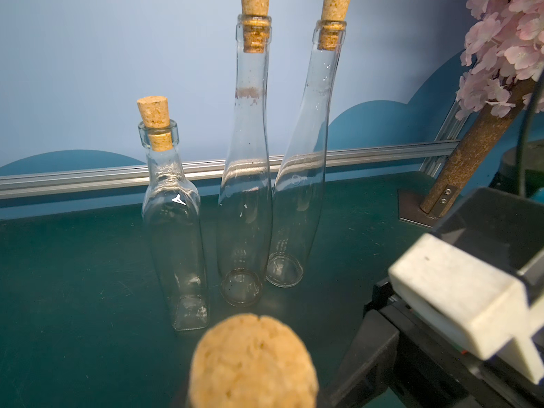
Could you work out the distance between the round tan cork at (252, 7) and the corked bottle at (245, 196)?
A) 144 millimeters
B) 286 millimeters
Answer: A
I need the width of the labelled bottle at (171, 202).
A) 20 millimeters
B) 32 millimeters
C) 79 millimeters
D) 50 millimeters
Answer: D
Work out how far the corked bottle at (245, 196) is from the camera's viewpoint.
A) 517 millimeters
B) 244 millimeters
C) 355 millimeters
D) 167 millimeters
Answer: B
